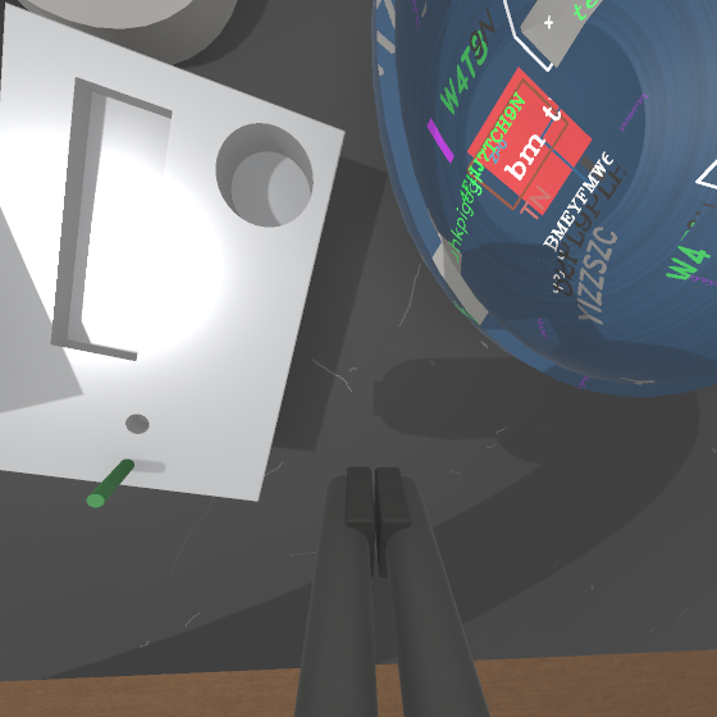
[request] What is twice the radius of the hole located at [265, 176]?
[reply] 32mm
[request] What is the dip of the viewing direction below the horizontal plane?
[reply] 73°
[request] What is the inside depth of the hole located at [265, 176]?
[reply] 27mm
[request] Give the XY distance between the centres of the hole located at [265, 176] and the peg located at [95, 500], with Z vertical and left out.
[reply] 117mm
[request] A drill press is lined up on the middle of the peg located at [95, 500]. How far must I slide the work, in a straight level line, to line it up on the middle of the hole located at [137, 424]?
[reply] 17mm
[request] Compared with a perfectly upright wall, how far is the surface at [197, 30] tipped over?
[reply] 0°
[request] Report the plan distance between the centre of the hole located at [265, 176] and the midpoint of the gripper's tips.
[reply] 89mm
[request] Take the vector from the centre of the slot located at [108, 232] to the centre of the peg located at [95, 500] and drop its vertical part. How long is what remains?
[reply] 83mm
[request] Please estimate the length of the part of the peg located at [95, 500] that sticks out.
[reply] 21mm
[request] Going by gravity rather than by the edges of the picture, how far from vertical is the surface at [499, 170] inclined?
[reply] 90°
